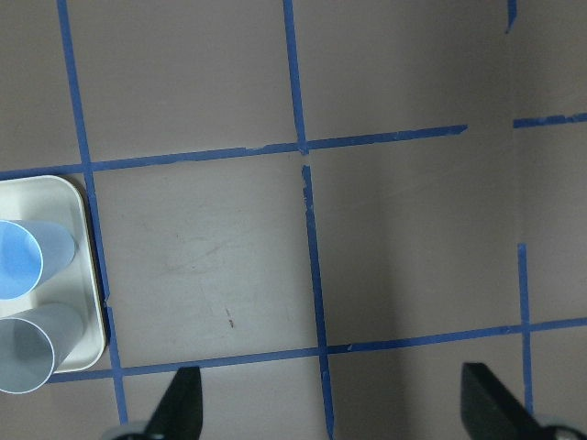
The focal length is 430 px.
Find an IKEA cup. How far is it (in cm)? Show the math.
Pixel: (43, 329)
Endpoints: (41, 305), (41, 385)
Span in the image = 385 - 305 = 80 px
Physical span ~ 8.2 cm
Distance = focal length * physical span / span in the image = 430 * 8.2 / 80 = 44.1 cm
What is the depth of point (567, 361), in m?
0.507
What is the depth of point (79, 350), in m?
0.487
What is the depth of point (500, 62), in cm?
46.8
